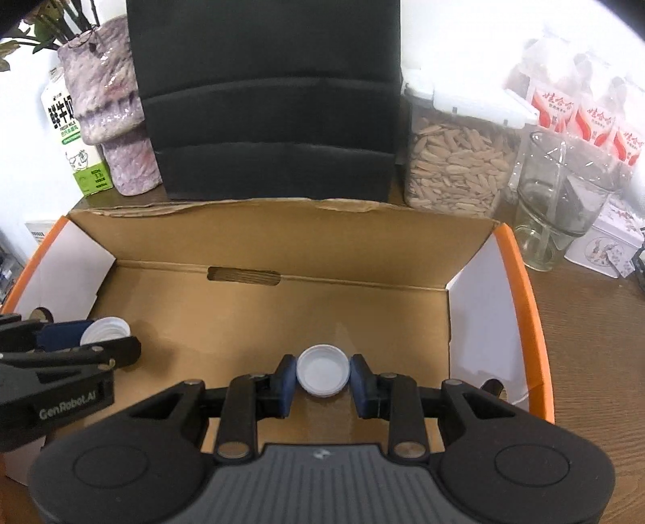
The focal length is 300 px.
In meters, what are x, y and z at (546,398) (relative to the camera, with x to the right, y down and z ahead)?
(0.092, 0.044, 0.092)

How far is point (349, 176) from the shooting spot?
25.5 centimetres

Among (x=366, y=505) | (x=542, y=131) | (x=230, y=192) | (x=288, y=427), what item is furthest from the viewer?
(x=230, y=192)

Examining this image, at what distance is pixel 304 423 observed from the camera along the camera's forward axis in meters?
0.16

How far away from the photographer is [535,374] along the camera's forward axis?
0.10m

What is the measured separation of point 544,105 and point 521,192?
0.10 metres

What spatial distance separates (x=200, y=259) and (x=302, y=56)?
0.18 meters

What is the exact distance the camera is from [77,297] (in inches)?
7.52

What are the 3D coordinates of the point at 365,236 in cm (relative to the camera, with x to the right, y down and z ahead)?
(2.5, -3.3, 17.8)

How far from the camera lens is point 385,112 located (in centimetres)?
20.0

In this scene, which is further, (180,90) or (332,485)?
(180,90)

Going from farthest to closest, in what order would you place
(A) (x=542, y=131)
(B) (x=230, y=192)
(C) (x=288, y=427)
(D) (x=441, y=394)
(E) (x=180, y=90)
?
(B) (x=230, y=192), (E) (x=180, y=90), (A) (x=542, y=131), (C) (x=288, y=427), (D) (x=441, y=394)

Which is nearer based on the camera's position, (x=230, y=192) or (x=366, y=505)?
(x=366, y=505)

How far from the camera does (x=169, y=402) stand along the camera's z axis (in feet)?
0.25

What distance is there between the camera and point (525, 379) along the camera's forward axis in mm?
107

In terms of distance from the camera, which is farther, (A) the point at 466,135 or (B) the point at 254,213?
(A) the point at 466,135

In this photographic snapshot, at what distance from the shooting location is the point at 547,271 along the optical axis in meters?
0.23

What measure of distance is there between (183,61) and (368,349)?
0.29 m

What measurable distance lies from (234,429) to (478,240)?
16.7 cm

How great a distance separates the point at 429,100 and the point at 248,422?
0.766ft

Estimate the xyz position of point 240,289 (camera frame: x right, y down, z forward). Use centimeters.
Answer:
(-6.3, -0.2, 22.4)

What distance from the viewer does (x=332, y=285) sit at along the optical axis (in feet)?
0.73

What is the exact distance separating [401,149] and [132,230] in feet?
0.81
